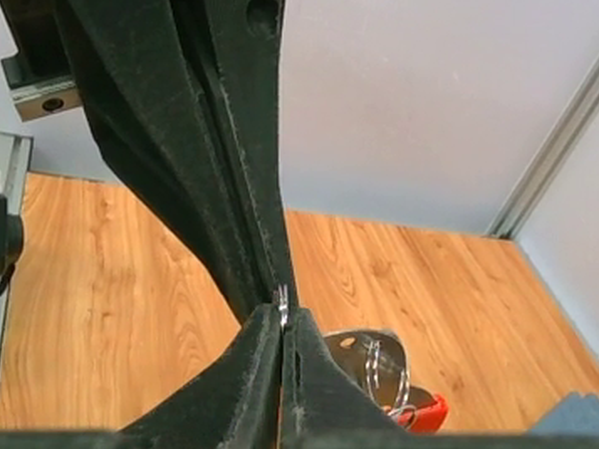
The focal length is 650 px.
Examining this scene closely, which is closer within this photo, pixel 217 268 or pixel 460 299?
pixel 217 268

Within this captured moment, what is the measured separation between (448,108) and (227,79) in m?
0.80

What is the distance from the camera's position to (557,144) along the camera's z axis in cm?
96.7

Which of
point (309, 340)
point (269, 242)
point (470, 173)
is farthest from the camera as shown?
point (470, 173)

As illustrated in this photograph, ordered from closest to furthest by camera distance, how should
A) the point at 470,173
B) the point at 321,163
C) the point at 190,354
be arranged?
the point at 190,354, the point at 321,163, the point at 470,173

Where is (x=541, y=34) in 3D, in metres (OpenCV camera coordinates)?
(0.322, -0.253, 0.864)

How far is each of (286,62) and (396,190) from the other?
27.7 centimetres

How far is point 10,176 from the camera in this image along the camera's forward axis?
742 millimetres

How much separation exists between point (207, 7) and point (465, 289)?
78.6 cm

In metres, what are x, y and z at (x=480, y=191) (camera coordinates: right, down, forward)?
(0.284, -0.051, 1.017)

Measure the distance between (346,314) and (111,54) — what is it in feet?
2.09

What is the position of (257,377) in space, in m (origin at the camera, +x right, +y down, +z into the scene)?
(-0.006, 0.024, 0.100)

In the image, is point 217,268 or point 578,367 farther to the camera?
point 578,367

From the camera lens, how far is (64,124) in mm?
802

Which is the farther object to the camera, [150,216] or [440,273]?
[440,273]

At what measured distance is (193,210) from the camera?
16.0 centimetres

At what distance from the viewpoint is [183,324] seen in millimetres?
652

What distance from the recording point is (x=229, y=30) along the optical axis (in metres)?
0.14

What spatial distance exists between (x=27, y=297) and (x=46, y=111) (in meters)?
0.47

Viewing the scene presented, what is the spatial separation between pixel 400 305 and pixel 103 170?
1.356ft

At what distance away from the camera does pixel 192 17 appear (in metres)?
0.14

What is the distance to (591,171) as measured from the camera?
0.92 m

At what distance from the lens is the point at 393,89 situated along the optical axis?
869 mm
